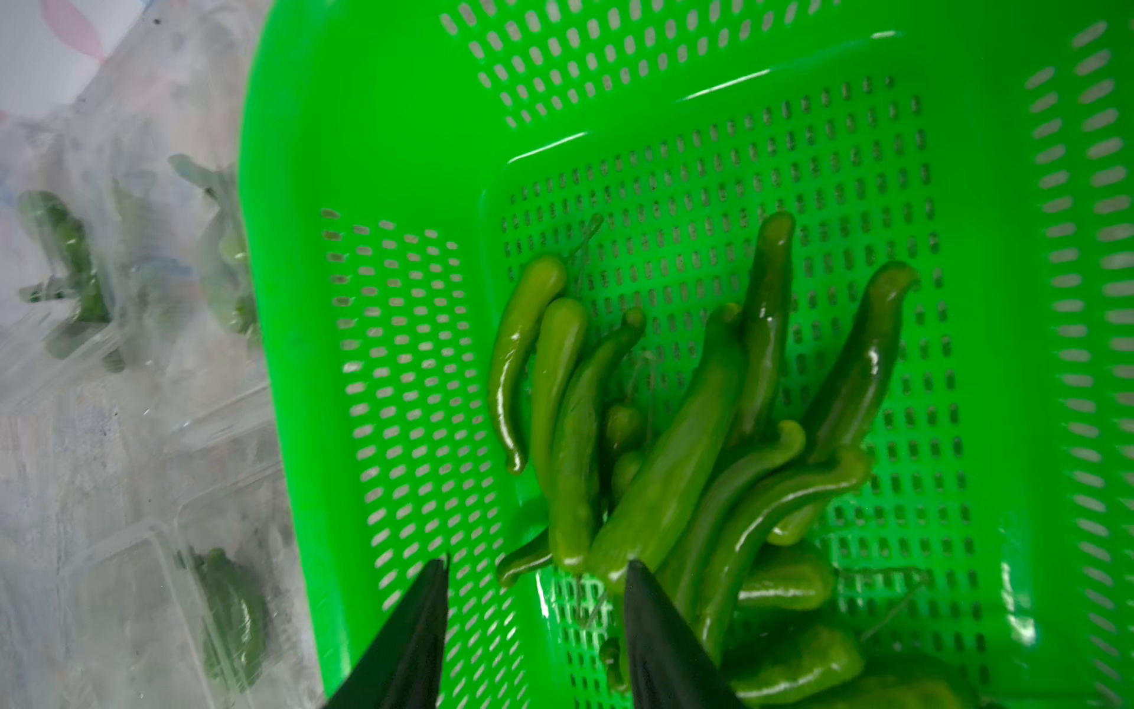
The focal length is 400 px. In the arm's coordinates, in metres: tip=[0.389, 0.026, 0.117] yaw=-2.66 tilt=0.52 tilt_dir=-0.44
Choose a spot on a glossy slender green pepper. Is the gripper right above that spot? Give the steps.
Glossy slender green pepper: pixel (573, 508)
Spot straight below the gripper: (600, 491)
Error right in the image ≈ -0.009 m
Error up in the image ≈ -0.004 m
Image right, in the arm's axes = (cos(yaw), sin(yaw)) = (cos(-2.66), sin(-2.66)) = (-0.886, -0.463)
Image up, in the arm's axes = (-sin(yaw), cos(yaw)) = (0.463, -0.886)
Move = error right · image right + error up · image up = -0.009 · (-0.886, -0.463) + (-0.004) · (0.463, -0.886) = (0.006, 0.008) m
Goal = tip + move = (0.389, 0.026) + (0.006, 0.008) = (0.395, 0.034) m
Distance to move = √(0.006² + 0.008²) = 0.010 m
Lined up (within 0.02 m)? 0.010 < 0.02, so yes
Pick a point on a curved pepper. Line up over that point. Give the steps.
Curved pepper: pixel (679, 574)
Spot straight below the gripper: (600, 491)
Error right in the image ≈ 0.028 m
Error up in the image ≈ -0.019 m
Image right, in the arm's axes = (cos(yaw), sin(yaw)) = (cos(-2.66), sin(-2.66)) = (-0.886, -0.463)
Image up, in the arm's axes = (-sin(yaw), cos(yaw)) = (0.463, -0.886)
Move = error right · image right + error up · image up = 0.028 · (-0.886, -0.463) + (-0.019) · (0.463, -0.886) = (-0.034, 0.004) m
Goal = tip + move = (0.389, 0.026) + (-0.034, 0.004) = (0.355, 0.030) m
Distance to move = √((-0.034)² + 0.004²) = 0.034 m
Lined up to begin with (within 0.02 m)? 0.034 ≥ 0.02, so no
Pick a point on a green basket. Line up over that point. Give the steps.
Green basket: pixel (446, 129)
Spot straight below the gripper: (600, 491)
Error right in the image ≈ -0.065 m
Error up in the image ≈ 0.133 m
Image right, in the arm's axes = (cos(yaw), sin(yaw)) = (cos(-2.66), sin(-2.66)) = (-0.886, -0.463)
Image up, in the arm's axes = (-sin(yaw), cos(yaw)) = (0.463, -0.886)
Move = error right · image right + error up · image up = -0.065 · (-0.886, -0.463) + 0.133 · (0.463, -0.886) = (0.119, -0.088) m
Goal = tip + move = (0.389, 0.026) + (0.119, -0.088) = (0.508, -0.062) m
Distance to move = √(0.119² + (-0.088)²) = 0.148 m
Lined up to begin with (within 0.02 m)? 0.148 ≥ 0.02, so no
